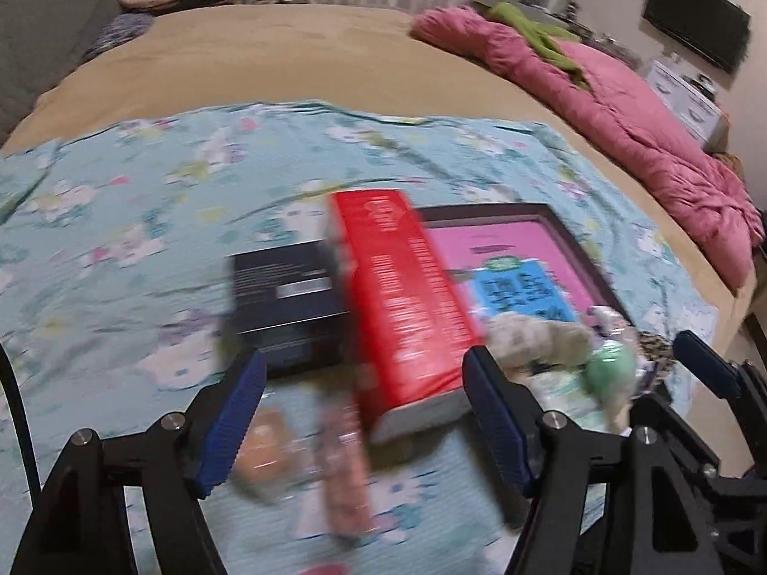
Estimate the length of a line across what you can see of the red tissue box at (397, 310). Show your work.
Actual size ≈ 6.9 cm
Edges: (353, 318), (459, 300)
Size in pixels = √((459 − 353)² + (318 − 300)²) = 108 px
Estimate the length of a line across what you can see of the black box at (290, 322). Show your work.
Actual size ≈ 9.6 cm
Edges: (278, 247), (299, 371)
Size in pixels = √((299 − 278)² + (371 − 247)²) = 126 px
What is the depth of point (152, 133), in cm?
42.7
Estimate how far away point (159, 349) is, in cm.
24.2
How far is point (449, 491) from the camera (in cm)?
20.7
